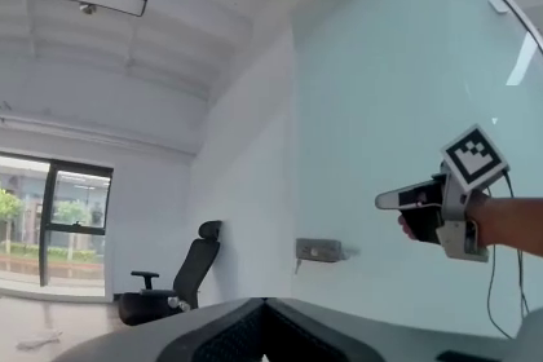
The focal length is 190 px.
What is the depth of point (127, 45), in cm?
193.4
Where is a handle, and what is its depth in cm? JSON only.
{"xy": [319, 250], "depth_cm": 62.3}
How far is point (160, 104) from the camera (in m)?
2.54
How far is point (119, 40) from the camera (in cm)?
182.7
